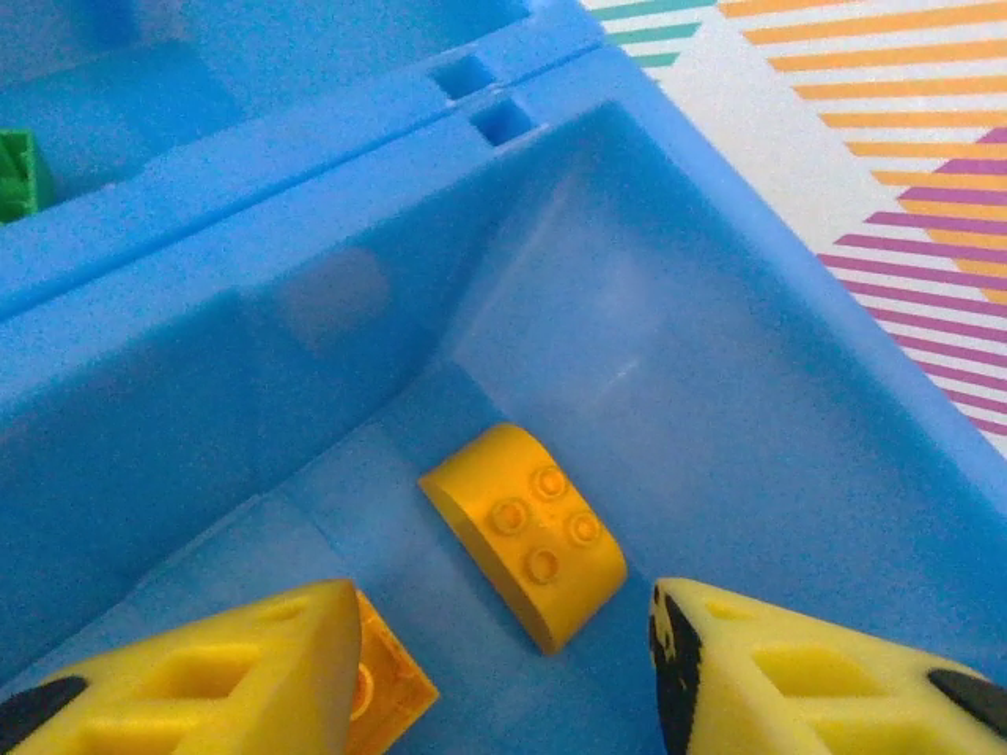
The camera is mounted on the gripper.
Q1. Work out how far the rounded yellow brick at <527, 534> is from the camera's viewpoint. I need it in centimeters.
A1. The camera is 16.9 cm from the rounded yellow brick at <527, 534>.

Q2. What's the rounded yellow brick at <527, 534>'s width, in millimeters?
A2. 35 mm, roughly.

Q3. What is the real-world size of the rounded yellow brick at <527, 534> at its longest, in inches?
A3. Roughly 2.3 in at its longest.

